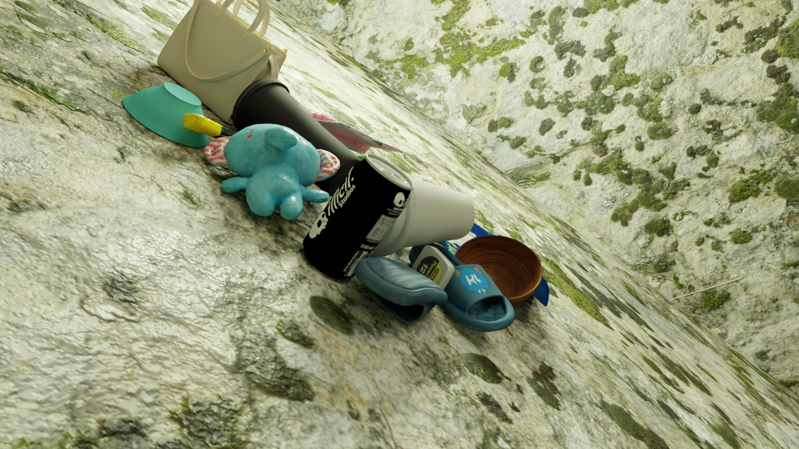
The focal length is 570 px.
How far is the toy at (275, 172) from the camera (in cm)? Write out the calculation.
Opposite edges: (212, 161), (337, 161)
Real size across the line of sight ≈ 16.4 cm
Size in the image = 337 − 212 = 125 px
Distance from the camera = focal length × real size ÷ size in the image = 570 × 16.4 ÷ 125 = 74.8 cm
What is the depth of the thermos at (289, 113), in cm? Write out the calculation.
Opposite edges: (240, 93), (349, 171)
Real size across the line of sight ≈ 20.9 cm
Size in the image = √((349 − 240)² + (171 − 93)²) = 134 px
Distance from the camera = focal length × real size ÷ size in the image = 570 × 20.9 ÷ 134 = 88.9 cm
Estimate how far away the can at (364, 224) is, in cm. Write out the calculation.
Opposite edges: (394, 165), (319, 271)
Real size across the line of sight ≈ 16.0 cm
Size in the image = √((394 − 319)² + (271 − 165)²) = 130 px
Distance from the camera = focal length × real size ÷ size in the image = 570 × 16.0 ÷ 130 = 70.2 cm
